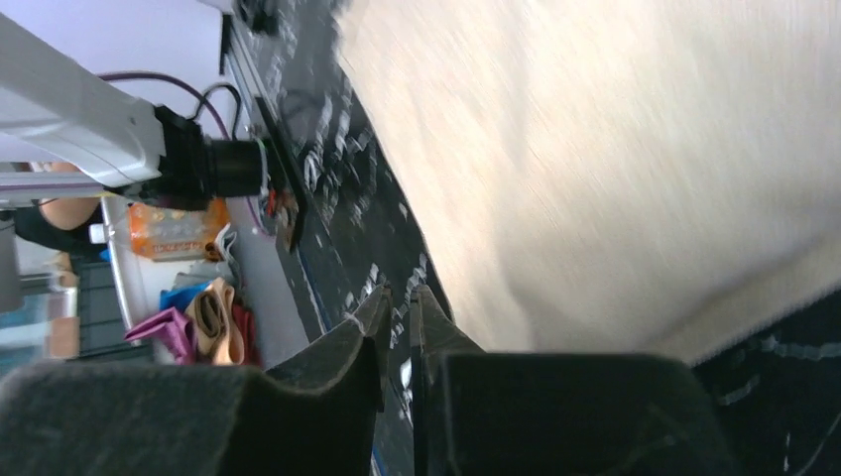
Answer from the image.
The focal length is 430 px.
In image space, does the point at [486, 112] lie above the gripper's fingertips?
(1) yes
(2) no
(1)

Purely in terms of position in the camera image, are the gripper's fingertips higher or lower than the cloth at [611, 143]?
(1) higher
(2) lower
(2)

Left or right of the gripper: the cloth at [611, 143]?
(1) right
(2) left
(1)

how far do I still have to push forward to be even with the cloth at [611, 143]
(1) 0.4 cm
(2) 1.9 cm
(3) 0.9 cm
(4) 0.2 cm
(2)

